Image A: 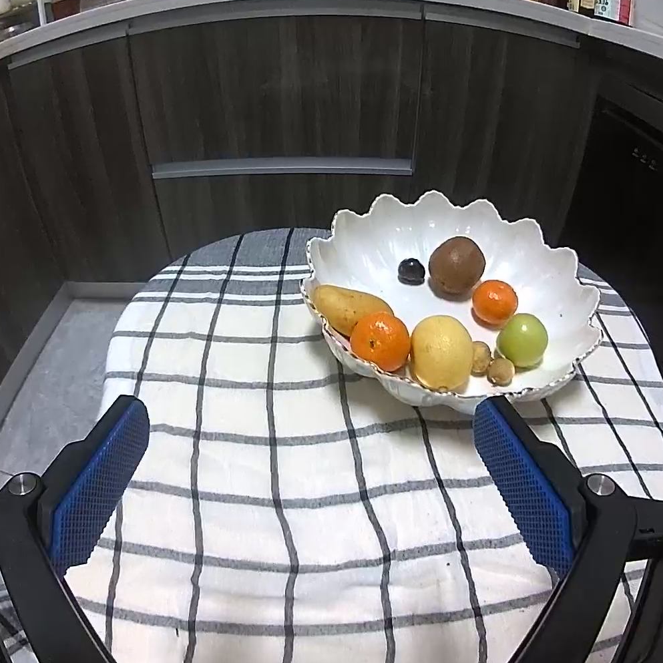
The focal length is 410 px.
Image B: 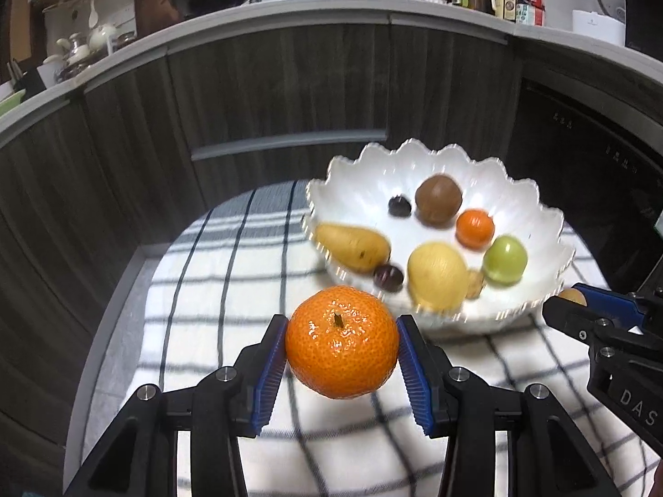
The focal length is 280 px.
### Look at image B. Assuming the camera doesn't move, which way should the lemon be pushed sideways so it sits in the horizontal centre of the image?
left

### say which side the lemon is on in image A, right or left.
right

